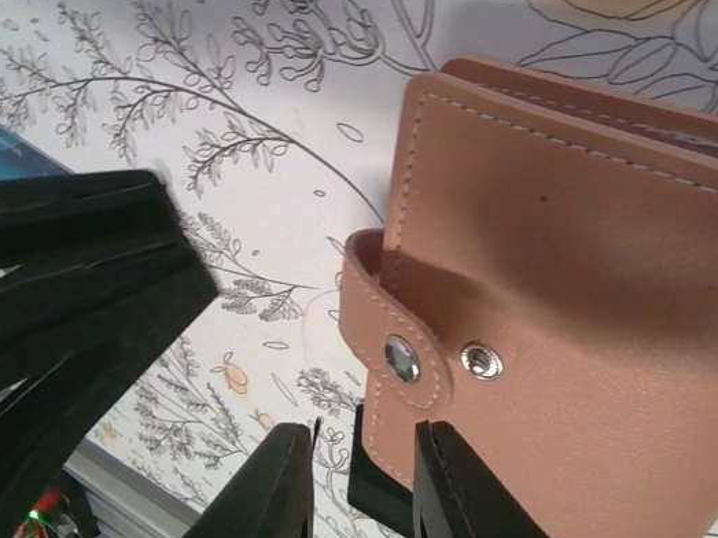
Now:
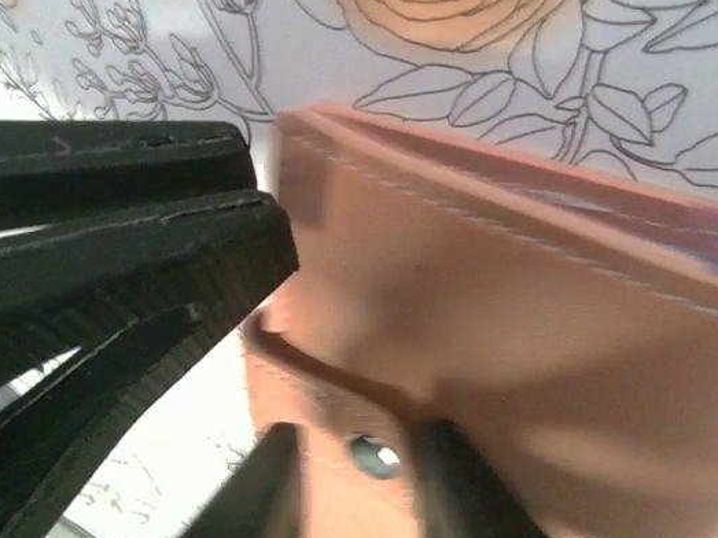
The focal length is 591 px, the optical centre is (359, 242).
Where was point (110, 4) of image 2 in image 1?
out of view
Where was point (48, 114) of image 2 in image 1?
[195, 67]
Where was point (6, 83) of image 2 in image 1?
[155, 37]
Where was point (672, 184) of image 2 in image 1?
out of view
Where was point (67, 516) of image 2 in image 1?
[125, 461]
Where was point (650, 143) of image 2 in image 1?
out of view
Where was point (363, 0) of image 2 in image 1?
out of view
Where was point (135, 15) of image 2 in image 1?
out of view
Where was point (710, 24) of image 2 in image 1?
out of view
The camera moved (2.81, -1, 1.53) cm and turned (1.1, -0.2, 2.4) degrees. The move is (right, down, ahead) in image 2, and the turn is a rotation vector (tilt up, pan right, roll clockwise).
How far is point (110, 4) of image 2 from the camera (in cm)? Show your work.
In image 1: out of view, so can't triangulate
Estimated depth ≈ 10.6 cm
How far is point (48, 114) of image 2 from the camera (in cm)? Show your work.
In image 1: (195, 67)
Lens distortion: small
Without the rotation = (195, 67) rotated by (-1.1, 0.2, -2.4) degrees = (191, 86)
Disparity in x = 191 − 48 = 143 px
Pixels from centre = 191 − 359 = -168 px
Depth = (focal length × move right − pixels from centre × move ahead) / disparity = (591 × 2.81 − (-168) × 1.53) / 143 = (1660.71 − (-257.04)) / 143 = 1917.75 / 143 = 13.4 cm
